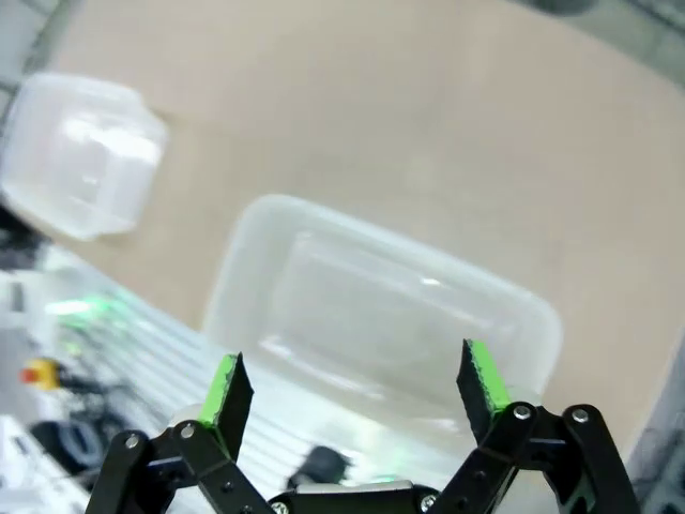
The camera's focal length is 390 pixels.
Camera distance of the spot at pixel (x=150, y=182), in m? Number only.
0.516

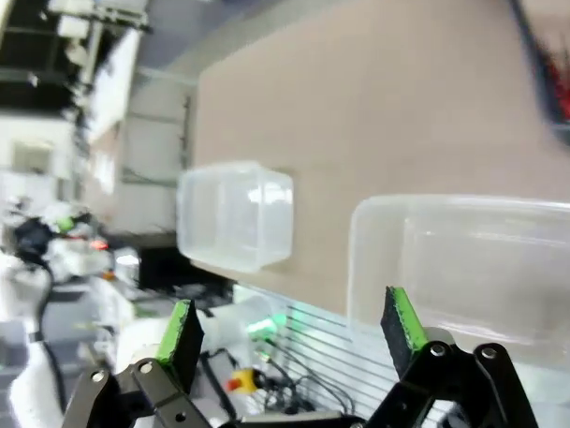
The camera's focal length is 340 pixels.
Camera distance of the spot at pixel (x=51, y=151), in m? Number only.
3.827

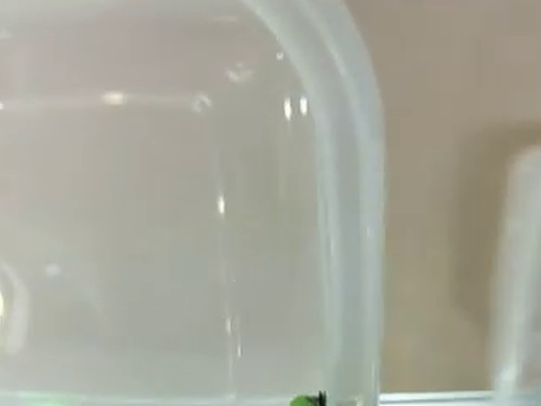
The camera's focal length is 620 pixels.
Camera distance of the spot at pixel (x=191, y=343), in m? Number only.
0.396

